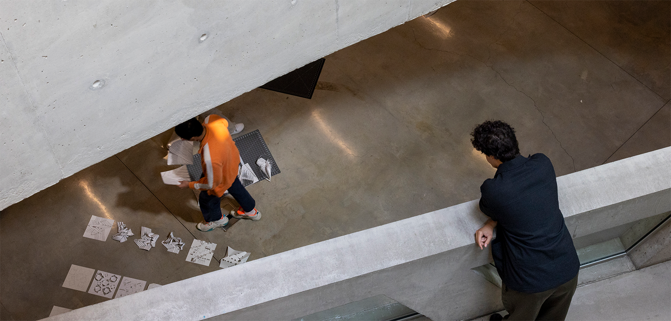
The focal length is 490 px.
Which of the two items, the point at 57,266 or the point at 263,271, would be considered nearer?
the point at 263,271

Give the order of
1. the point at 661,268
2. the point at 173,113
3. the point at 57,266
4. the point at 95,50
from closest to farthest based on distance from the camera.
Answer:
1. the point at 95,50
2. the point at 173,113
3. the point at 661,268
4. the point at 57,266

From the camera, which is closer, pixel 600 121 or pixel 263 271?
pixel 263 271

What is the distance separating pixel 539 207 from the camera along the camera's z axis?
8.03ft

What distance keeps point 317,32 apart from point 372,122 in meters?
1.94

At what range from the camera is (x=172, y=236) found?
4316mm

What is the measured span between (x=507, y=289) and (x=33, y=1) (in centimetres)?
271

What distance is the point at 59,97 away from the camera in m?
2.30

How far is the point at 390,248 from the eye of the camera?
2.57 meters

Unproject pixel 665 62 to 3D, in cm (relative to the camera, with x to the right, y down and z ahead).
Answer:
(346, -103, 513)

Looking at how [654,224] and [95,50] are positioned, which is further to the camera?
[654,224]

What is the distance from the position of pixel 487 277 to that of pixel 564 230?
0.62m

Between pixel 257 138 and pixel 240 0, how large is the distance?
93.3 inches

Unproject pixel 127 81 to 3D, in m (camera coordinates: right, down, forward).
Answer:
(-1.04, -0.39, 2.45)

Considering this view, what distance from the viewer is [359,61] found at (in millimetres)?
5168

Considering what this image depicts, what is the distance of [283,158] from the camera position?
15.3 ft

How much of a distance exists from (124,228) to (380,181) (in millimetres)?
2340

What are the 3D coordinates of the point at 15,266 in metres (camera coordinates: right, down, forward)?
(-2.78, 0.92, 4.25)

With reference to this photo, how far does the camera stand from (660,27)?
17.6 ft

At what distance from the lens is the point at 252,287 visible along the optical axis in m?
2.49

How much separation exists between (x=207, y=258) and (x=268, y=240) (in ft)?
1.79

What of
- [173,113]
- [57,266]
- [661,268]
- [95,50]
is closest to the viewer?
[95,50]

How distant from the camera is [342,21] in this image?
2998mm
